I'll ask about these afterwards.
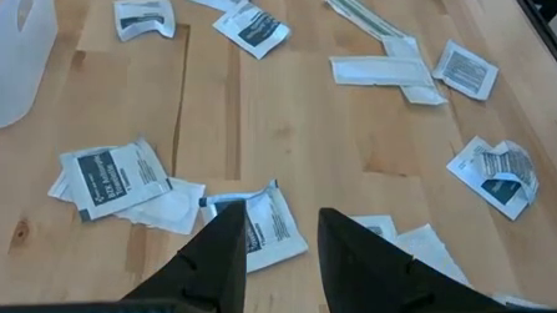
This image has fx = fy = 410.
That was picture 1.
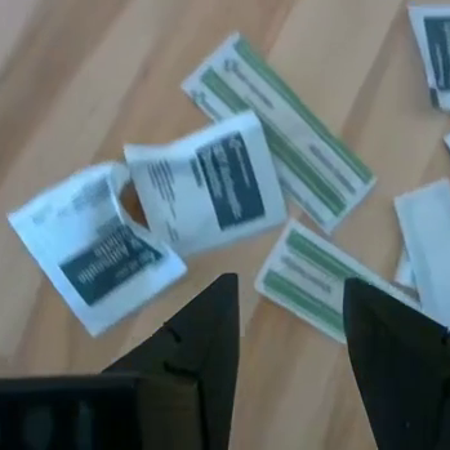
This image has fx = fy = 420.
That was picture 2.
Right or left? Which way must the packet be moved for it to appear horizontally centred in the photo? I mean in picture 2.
right
